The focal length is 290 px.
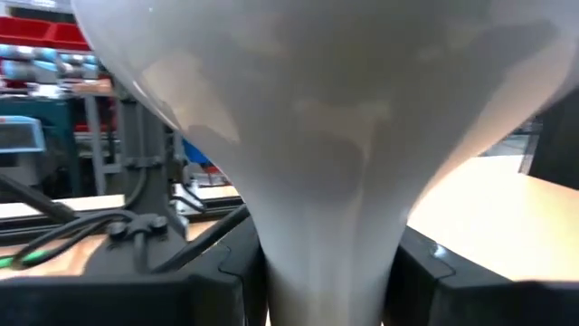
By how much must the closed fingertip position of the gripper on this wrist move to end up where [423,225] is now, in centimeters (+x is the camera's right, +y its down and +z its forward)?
(27.4, 11.2, 51.7)

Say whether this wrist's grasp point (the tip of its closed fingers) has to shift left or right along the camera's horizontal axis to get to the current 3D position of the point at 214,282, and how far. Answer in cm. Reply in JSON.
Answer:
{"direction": "left", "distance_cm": 2.1}

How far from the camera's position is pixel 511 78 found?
4.6 centimetres

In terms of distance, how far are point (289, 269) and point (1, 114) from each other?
2.455 m

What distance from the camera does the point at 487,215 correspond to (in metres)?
0.689

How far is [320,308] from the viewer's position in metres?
0.070

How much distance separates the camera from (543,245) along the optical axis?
22.69 inches

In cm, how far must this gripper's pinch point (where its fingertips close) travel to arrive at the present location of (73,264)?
50.1

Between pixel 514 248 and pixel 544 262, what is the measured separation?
4.7cm

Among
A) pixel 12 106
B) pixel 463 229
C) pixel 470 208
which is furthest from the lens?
pixel 12 106

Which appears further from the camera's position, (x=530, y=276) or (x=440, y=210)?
(x=440, y=210)

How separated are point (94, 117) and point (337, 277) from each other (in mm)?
2476

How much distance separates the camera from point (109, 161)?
2337 mm

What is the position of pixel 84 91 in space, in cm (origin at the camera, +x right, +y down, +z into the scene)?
(-142.0, -50.2, 199.8)

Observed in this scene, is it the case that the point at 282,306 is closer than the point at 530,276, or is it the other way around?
the point at 282,306

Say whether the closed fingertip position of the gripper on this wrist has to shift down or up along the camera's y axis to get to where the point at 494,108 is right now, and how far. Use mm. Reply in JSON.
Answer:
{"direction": "up", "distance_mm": 28}

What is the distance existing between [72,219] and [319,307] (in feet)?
1.919

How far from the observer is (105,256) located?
0.184m

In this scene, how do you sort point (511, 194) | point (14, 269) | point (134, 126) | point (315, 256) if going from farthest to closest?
point (511, 194), point (14, 269), point (134, 126), point (315, 256)

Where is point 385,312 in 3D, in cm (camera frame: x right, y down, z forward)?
(2.7, 4.2, 8.1)

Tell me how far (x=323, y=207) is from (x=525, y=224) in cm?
81.3

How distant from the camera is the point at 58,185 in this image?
2.104 metres

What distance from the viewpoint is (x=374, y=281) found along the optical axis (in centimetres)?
7.0

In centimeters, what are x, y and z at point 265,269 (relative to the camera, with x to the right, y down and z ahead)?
(-0.7, 2.7, 7.6)

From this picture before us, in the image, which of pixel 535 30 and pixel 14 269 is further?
pixel 14 269

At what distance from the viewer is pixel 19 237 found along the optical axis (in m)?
0.484
